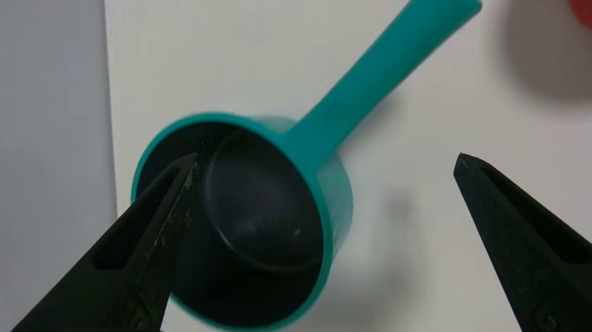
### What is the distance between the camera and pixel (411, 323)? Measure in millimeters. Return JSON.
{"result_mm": 217}

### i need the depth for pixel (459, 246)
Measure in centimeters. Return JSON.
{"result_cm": 19.7}

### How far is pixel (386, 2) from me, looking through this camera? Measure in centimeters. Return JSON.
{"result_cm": 18.5}

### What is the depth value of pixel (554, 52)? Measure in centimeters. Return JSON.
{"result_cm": 16.2}

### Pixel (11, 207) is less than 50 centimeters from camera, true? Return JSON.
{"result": true}

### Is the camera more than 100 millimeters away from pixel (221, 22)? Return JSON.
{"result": true}

